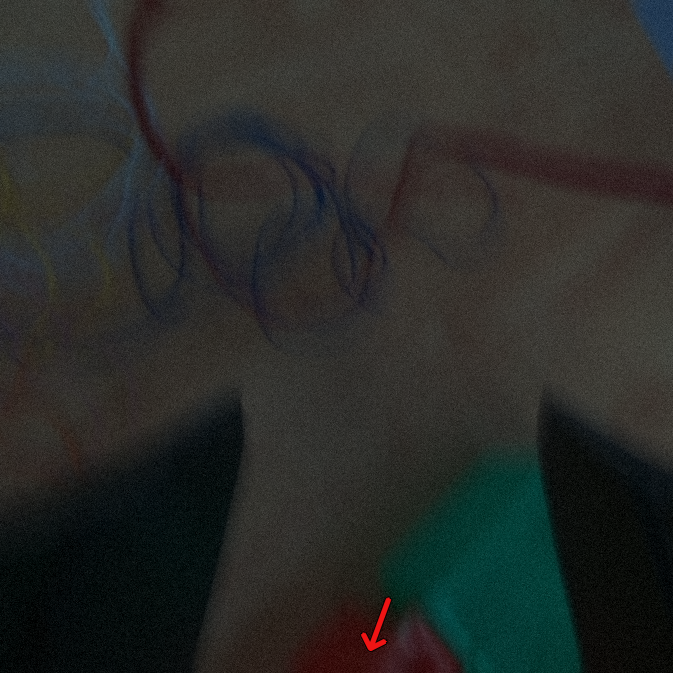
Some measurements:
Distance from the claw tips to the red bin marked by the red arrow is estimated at 16 centimeters.
